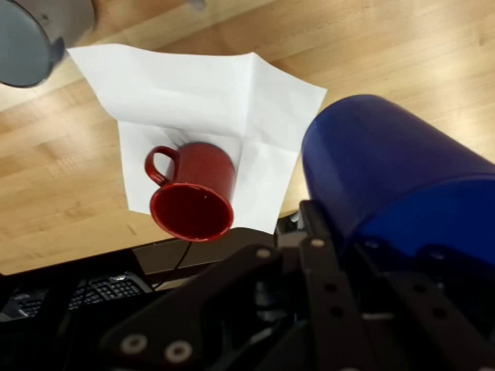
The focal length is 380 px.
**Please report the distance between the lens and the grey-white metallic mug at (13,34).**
roughly 27.5 cm

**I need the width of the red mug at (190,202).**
roughly 8.2 cm

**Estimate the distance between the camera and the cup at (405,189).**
roughly 12.3 cm

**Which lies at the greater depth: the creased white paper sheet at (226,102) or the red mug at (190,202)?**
the red mug

